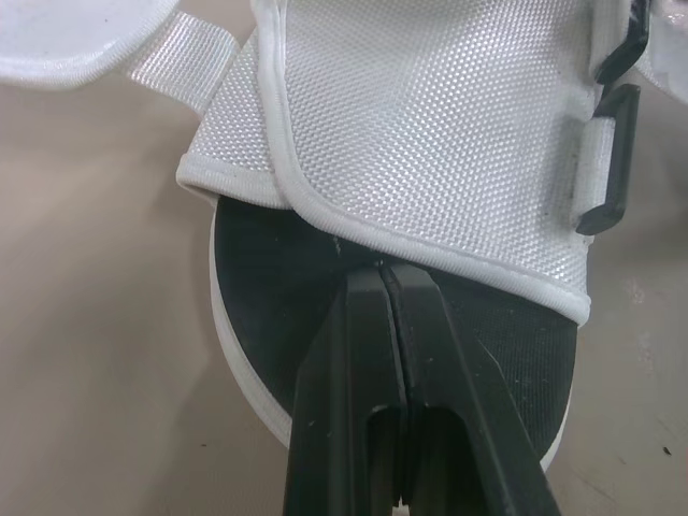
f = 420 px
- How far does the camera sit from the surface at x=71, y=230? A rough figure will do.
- Looks like 13cm.
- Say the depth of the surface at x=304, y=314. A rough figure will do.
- The camera is 9cm from the surface at x=304, y=314.
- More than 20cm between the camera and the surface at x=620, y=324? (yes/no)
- no
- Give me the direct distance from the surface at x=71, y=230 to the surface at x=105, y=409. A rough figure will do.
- Estimated: 6cm.
